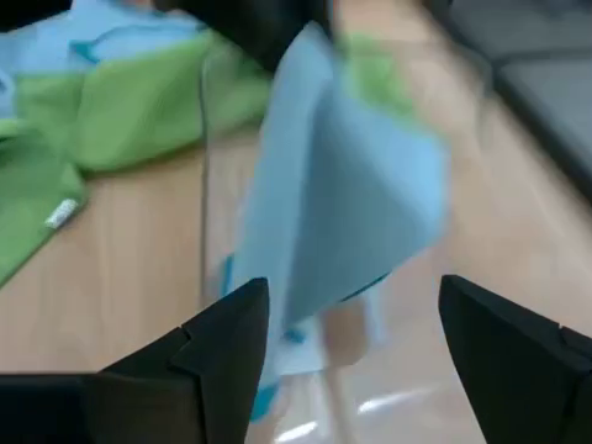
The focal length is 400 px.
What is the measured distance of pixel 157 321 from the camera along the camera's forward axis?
24.1 cm

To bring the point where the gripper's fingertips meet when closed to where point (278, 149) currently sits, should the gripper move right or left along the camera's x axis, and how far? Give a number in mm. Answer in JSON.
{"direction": "left", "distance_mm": 22}

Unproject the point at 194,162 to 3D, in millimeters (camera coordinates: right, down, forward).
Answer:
(-80, -47, 319)

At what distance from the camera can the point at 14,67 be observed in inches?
13.81

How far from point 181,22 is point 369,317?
0.344 m

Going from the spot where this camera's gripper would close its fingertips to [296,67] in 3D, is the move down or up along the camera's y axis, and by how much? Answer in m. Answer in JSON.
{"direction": "up", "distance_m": 0.075}

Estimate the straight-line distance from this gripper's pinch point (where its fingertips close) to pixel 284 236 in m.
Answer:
0.043

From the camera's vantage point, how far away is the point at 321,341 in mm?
238

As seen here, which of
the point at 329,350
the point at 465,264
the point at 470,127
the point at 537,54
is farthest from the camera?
the point at 537,54

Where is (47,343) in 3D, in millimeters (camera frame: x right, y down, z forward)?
(-141, 69, 231)

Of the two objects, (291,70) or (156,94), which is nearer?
(291,70)

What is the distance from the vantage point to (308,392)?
220 millimetres

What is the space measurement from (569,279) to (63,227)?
354 millimetres

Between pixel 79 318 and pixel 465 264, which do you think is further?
pixel 465 264

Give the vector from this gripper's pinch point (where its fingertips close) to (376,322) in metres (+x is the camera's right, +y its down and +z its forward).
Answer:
(0.035, 0.044, 0.138)

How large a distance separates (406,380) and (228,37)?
0.200 m

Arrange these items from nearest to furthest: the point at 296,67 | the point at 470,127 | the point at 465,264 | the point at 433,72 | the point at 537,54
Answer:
the point at 296,67 < the point at 465,264 < the point at 470,127 < the point at 433,72 < the point at 537,54

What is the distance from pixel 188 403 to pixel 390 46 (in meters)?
0.461

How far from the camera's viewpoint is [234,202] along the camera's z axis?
29.7 cm

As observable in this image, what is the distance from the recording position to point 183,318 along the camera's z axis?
0.243 metres

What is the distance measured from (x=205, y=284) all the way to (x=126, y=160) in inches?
4.61

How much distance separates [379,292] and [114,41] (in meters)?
0.321

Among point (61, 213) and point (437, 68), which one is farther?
point (437, 68)

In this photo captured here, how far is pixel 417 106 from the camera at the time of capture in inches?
14.89

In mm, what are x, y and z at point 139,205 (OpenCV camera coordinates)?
(-112, -12, 292)

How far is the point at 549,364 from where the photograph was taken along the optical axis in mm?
61

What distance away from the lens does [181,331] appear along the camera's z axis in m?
0.073
